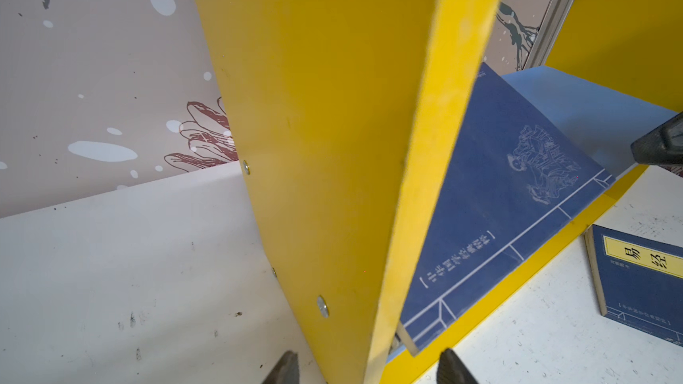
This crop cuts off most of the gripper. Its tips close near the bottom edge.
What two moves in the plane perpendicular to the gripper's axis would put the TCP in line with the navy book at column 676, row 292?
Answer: Aligning the claw with the navy book at column 676, row 292 in the end effector's frame takes 37 cm right and 14 cm down.
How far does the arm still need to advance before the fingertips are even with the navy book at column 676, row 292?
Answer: Measured along the approach axis, the fingertips are short of the navy book at column 676, row 292 by 17 cm.
